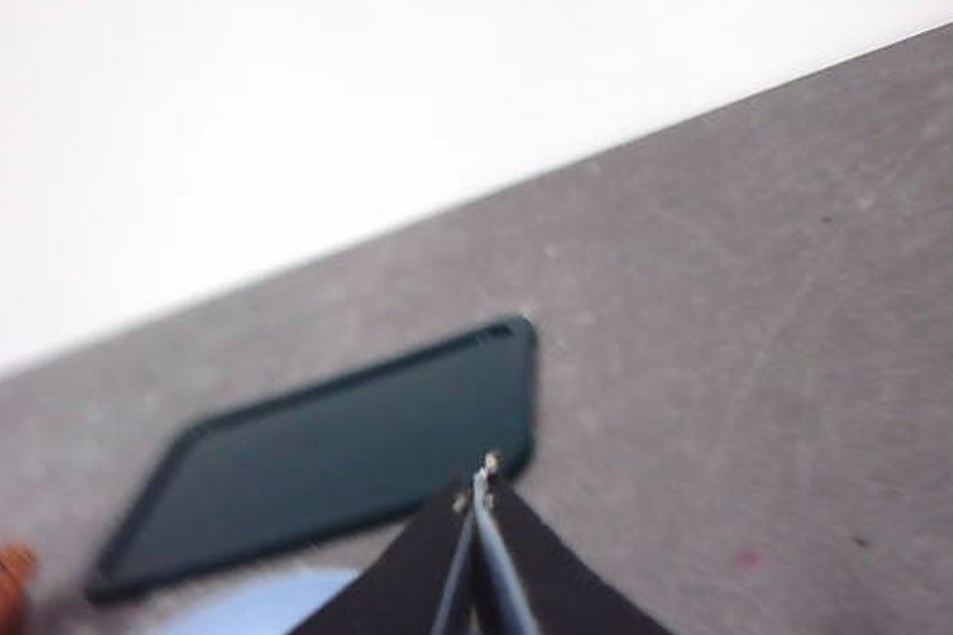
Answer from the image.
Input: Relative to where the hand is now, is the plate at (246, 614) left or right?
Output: From what I can see, left.
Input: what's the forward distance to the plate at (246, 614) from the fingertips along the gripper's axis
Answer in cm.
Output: About 17.9 cm along the axis.
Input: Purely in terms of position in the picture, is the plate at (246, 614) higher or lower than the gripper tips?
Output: The plate at (246, 614) is lower in the picture.
